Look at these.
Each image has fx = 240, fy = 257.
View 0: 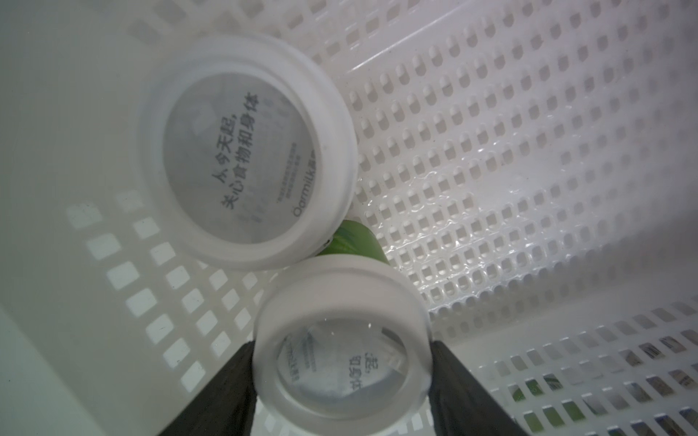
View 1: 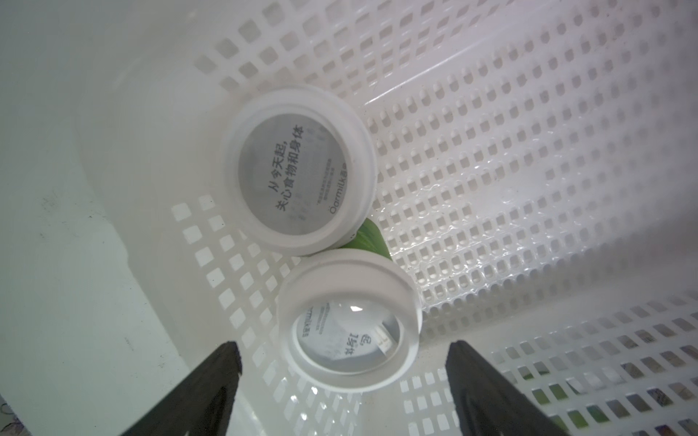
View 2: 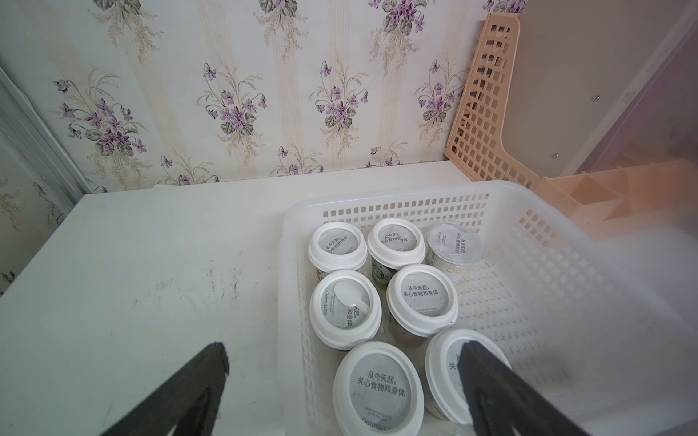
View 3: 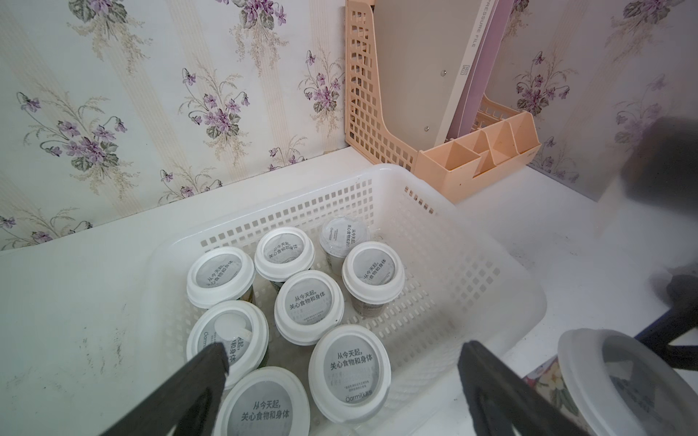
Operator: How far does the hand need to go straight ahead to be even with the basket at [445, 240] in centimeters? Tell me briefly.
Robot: 21.5 cm or so.
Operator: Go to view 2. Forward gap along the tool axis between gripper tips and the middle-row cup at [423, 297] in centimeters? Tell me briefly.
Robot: 12.6 cm in the pointing direction.
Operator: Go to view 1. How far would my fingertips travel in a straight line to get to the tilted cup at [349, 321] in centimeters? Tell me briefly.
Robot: Approximately 2.1 cm.
